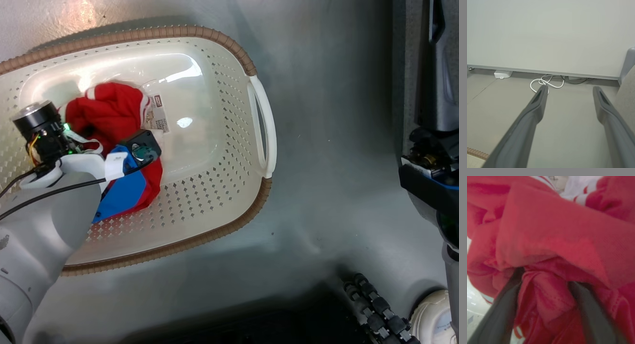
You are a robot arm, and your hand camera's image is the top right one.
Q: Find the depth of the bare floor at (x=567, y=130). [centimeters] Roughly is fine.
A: 44 cm
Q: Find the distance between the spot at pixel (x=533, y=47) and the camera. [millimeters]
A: 588 mm
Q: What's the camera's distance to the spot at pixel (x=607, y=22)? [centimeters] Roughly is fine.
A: 42 cm
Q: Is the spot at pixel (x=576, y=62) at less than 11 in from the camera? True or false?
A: false
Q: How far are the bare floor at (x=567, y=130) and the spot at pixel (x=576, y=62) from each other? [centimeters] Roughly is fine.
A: 33 cm
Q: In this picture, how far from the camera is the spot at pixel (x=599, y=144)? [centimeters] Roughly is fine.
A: 38 cm
